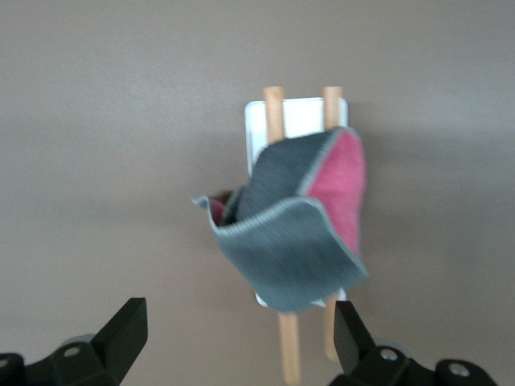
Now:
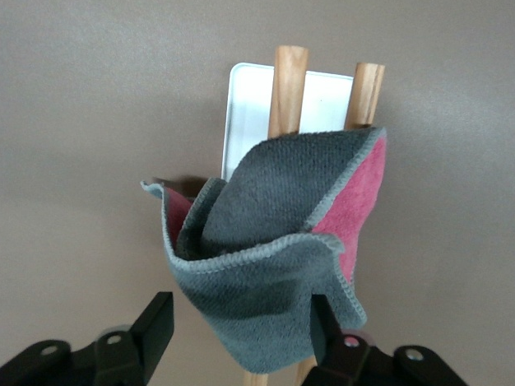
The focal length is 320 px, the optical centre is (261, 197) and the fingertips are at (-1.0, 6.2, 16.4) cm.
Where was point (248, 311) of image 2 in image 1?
[269, 260]
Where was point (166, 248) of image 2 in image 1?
[212, 227]
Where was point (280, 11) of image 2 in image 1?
[275, 61]
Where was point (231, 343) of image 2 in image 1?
[262, 288]
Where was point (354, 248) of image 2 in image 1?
[352, 221]
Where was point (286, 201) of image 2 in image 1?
[283, 182]
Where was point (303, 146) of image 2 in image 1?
[288, 145]
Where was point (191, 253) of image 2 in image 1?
[227, 225]
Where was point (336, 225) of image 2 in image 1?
[325, 198]
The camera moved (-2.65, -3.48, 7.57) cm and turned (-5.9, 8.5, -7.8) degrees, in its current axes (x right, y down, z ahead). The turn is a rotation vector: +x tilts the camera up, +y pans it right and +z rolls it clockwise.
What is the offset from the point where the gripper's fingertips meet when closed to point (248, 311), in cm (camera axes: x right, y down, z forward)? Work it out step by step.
Match in image 1: (269, 260)
Lens distortion: small
With the camera's turn undone = (269, 260) rotated by (5.9, -8.5, 7.8) degrees = (215, 224)
Parallax in y = 224 − 311 = -87 px
Pixels from centre = 224 − 197 = 27 px
Depth = (focal length × move down − pixels from centre × move ahead) ÷ parallax = (320 × (-3.48) − 27 × 7.57) ÷ (-87) = (-1113.6 − 204.39) ÷ (-87) = -1317.99 ÷ (-87) = 15.1 cm
Right of the camera = (x − centre x) × depth ÷ focal length = (248 − 261) × 15.1 ÷ 320 = -0.6 cm
Down from the camera = (y − centre y) × depth ÷ focal length = (311 − 197) × 15.1 ÷ 320 = 5.4 cm
Offset = (right, down, depth) − fingertips = (-0.6, 5.4, 15.1) − (-1.0, 6.2, 16.4) = (0.4, -0.8, -1.3) cm
Between the fingers? yes
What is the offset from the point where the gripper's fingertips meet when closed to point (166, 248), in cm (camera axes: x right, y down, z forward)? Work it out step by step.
Match in image 1: (212, 227)
Lens distortion: small
With the camera's turn undone = (212, 227) rotated by (5.9, -8.5, 7.8) degrees = (161, 184)
Parallax in y = 184 − 248 = -64 px
Pixels from centre = 184 − 197 = -13 px
Depth = (focal length × move down − pixels from centre × move ahead) ÷ parallax = (320 × (-3.48) − (-13) × 7.57) ÷ (-64) = (-1113.6 − (-98.41)) ÷ (-64) = -1015.19 ÷ (-64) = 15.9 cm
Right of the camera = (x − centre x) × depth ÷ focal length = (166 − 261) × 15.9 ÷ 320 = -4.7 cm
Down from the camera = (y − centre y) × depth ÷ focal length = (248 − 197) × 15.9 ÷ 320 = 2.5 cm
Offset = (right, down, depth) − fingertips = (-4.7, 2.5, 15.9) − (-1.0, 6.2, 16.4) = (-3.7, -3.7, -0.5) cm
Between the fingers? no
